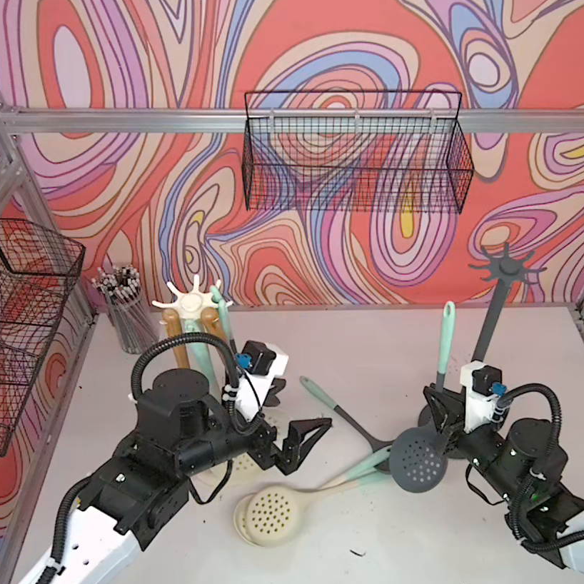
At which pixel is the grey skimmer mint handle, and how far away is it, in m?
(223, 307), 0.675 m
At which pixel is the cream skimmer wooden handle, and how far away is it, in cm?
(210, 318), 65.0 cm
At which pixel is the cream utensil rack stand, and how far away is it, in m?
(193, 303), 0.677 m
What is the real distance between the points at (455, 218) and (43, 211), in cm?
82.7
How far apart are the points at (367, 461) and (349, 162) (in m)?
0.562
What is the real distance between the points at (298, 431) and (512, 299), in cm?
86.2
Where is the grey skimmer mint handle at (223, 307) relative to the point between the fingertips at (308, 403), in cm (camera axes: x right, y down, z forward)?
-11.0, -12.5, -1.4
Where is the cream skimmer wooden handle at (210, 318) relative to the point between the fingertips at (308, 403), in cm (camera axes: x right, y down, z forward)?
-12.2, -10.9, -3.8
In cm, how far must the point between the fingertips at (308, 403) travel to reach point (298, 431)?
10.3
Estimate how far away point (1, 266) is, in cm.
88.4
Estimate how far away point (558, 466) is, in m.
0.599
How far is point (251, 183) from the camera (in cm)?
90.9
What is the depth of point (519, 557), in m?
0.870
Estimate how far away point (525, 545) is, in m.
0.620
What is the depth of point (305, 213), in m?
1.083
